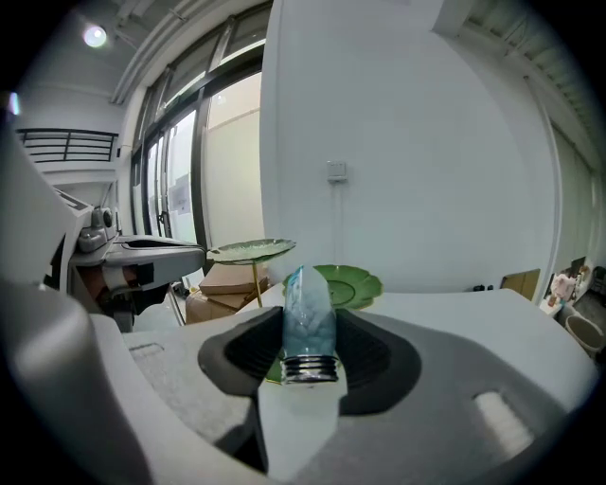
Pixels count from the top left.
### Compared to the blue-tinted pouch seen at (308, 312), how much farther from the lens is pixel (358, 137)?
43.1 cm

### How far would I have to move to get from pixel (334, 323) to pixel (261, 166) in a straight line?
72.0 cm

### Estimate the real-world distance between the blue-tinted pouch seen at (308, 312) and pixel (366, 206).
58.1 cm

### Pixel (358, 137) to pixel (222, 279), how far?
88.0 cm

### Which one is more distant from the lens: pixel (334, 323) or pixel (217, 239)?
Pixel (217, 239)

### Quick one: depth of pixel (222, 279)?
59.1 cm

